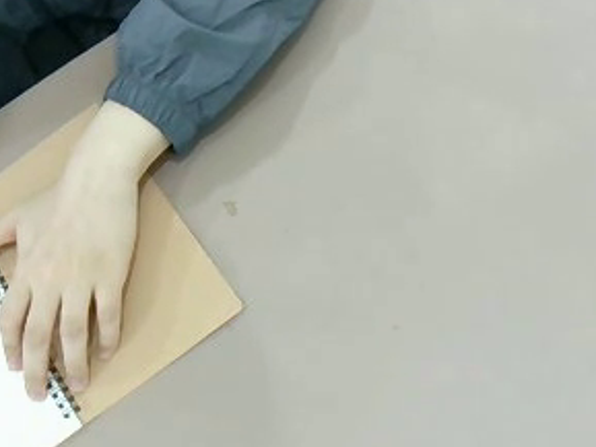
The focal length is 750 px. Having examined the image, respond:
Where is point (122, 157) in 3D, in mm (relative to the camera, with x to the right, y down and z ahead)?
(-117, -45, 490)

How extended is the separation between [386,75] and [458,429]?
25.7 centimetres

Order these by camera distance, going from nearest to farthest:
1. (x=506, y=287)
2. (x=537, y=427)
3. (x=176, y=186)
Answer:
(x=537, y=427) → (x=506, y=287) → (x=176, y=186)

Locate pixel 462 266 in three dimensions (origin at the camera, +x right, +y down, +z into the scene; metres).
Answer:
(0.110, 0.028, 0.487)

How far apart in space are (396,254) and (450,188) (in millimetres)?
60

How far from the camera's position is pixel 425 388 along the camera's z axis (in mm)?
464

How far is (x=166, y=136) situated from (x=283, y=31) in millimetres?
111

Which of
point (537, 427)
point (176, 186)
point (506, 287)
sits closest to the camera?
point (537, 427)

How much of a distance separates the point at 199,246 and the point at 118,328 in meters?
0.080

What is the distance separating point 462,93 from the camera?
1.736 ft

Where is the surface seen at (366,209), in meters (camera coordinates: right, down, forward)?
(0.047, -0.010, 0.508)

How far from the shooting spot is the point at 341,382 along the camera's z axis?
471 mm

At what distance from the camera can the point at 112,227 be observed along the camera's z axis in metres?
0.485

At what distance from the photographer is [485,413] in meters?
0.454

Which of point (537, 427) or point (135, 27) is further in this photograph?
point (135, 27)

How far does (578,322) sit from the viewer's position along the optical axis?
1.527ft

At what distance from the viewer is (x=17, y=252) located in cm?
49.4

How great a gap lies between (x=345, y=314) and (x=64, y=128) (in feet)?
0.854

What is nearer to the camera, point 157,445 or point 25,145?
point 157,445

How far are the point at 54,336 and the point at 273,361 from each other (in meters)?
0.148

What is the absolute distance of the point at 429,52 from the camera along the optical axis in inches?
21.38

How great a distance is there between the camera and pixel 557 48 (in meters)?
0.533

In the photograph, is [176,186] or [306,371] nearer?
[306,371]
